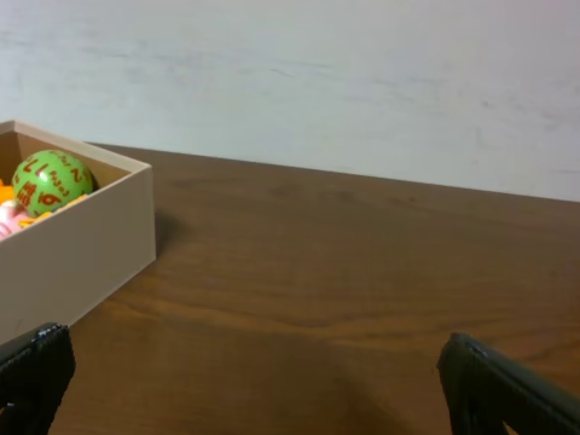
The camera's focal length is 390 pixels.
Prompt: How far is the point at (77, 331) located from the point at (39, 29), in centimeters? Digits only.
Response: 46.0

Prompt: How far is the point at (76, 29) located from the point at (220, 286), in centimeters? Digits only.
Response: 43.1

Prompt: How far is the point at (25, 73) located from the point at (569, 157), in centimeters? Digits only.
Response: 81.8

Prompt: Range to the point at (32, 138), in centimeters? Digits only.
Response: 36.5

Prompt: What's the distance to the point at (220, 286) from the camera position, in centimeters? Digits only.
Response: 35.8

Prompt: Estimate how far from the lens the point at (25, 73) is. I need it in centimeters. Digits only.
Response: 54.5

